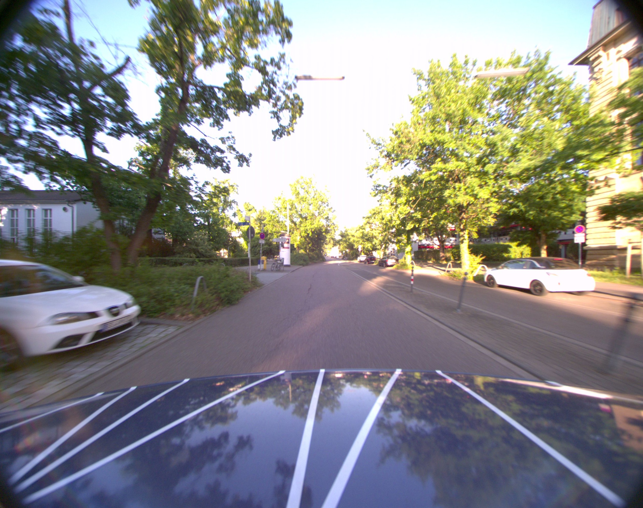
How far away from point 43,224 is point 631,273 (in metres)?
48.9

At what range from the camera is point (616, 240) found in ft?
50.4

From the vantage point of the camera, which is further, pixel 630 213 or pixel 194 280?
pixel 630 213

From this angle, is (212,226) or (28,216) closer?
(28,216)

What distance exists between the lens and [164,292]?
6.21 metres

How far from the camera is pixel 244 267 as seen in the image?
25.3 meters

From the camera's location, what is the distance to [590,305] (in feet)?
24.2

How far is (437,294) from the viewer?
9.50 meters

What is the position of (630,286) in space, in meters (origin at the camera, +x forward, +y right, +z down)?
(10.50, 14.33, 1.41)

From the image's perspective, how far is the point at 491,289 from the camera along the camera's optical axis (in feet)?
35.5

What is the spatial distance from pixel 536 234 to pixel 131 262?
23.4 m

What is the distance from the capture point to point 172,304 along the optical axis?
5.78 m

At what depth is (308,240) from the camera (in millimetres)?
49506

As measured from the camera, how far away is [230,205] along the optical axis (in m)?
73.0

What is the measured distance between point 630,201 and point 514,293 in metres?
8.20

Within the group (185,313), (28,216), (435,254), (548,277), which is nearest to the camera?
(185,313)

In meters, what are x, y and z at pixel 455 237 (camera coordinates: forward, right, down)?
(53.68, 31.59, -4.54)

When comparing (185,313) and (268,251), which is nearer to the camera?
(185,313)

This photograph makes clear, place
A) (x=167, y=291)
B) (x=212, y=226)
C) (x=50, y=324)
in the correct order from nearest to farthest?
(x=50, y=324) < (x=167, y=291) < (x=212, y=226)

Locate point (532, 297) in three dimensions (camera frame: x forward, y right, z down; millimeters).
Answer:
(8854, 8214, 1604)

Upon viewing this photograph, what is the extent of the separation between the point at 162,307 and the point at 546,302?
1224 cm

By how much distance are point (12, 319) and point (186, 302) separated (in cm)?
291

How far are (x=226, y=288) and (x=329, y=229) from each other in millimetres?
36988
